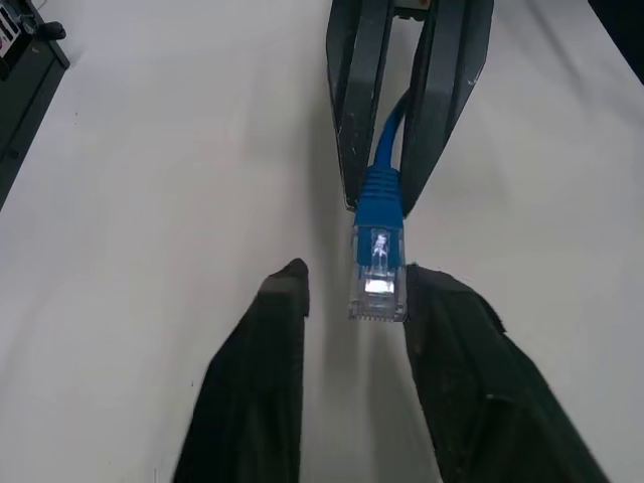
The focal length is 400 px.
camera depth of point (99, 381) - 13.3 cm
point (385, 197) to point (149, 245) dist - 11.1 cm
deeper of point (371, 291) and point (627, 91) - Point (627, 91)
